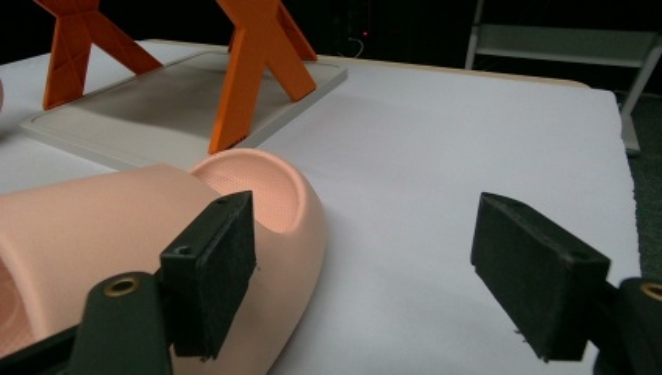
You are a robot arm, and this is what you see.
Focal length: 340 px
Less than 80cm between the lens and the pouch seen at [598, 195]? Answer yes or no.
I can't tell, because I don't see any pouch.
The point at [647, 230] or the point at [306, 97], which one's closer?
The point at [306, 97].
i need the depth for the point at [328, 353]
14.3cm.
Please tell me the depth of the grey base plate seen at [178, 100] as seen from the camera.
35.0cm.
